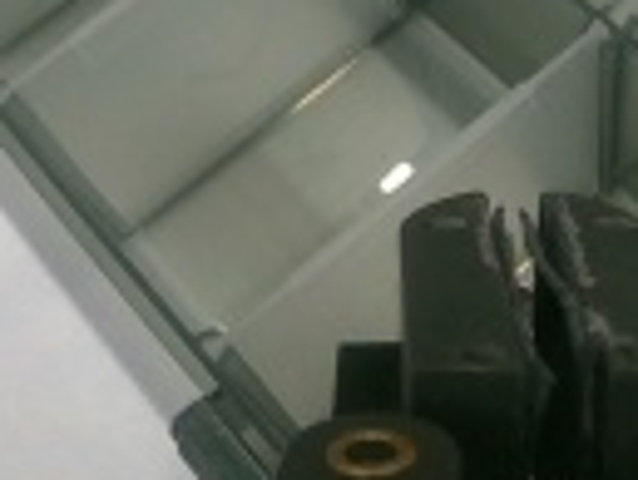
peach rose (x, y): not in this picture
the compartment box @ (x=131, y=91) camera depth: 15.8 cm
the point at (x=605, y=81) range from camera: 13.6 cm
